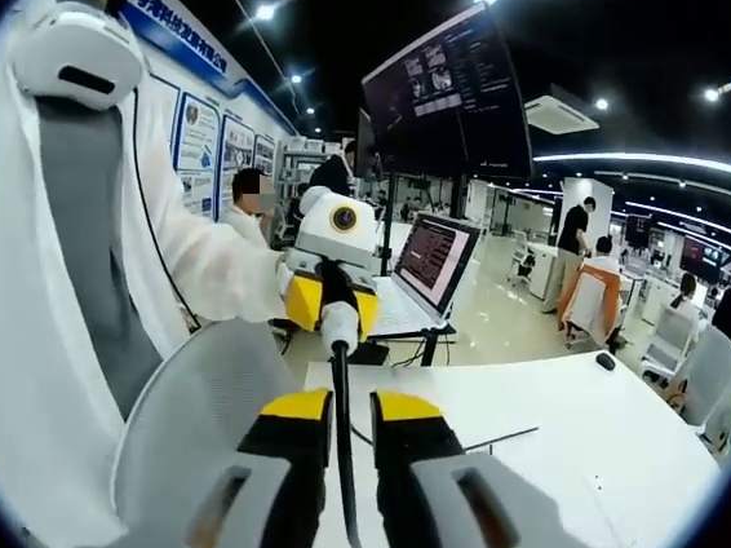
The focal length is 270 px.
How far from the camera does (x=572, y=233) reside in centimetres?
270.0

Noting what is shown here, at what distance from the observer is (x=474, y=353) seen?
2238mm

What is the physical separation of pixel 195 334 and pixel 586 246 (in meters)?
3.780

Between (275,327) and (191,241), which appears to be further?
(275,327)

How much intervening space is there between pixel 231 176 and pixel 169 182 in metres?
2.475

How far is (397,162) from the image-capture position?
786mm

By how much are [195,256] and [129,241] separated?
0.103 m

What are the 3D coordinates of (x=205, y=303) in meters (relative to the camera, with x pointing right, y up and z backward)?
(-0.225, -0.042, -0.336)

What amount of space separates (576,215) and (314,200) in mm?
3695

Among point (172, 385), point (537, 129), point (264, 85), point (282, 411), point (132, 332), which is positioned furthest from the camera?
point (537, 129)

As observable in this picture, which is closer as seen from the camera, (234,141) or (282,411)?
(282,411)

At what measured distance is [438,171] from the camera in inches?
24.87

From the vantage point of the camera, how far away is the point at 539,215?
5023 mm

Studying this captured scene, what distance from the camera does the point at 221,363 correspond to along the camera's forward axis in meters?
0.346

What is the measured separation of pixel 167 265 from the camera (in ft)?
0.984

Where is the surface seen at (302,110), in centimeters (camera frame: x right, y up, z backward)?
(-98.8, 261.8, -370.5)

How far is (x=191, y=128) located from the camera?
1515 millimetres

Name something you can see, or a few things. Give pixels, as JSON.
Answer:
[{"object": "cable", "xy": [342, 414]}]
